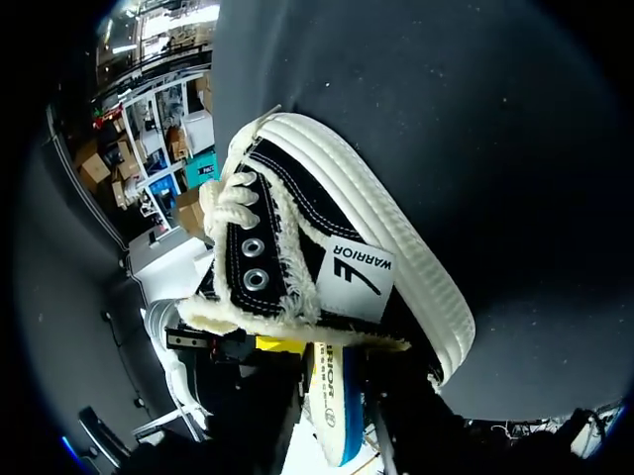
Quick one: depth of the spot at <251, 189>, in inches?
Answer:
Estimated at 4.7 inches.
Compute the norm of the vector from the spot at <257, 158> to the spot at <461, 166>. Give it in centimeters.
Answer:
11.9 centimeters
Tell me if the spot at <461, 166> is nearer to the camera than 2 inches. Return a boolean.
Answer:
False
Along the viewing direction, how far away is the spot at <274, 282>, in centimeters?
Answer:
The spot at <274, 282> sits about 8.6 centimeters away.
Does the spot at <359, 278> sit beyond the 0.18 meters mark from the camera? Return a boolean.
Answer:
False
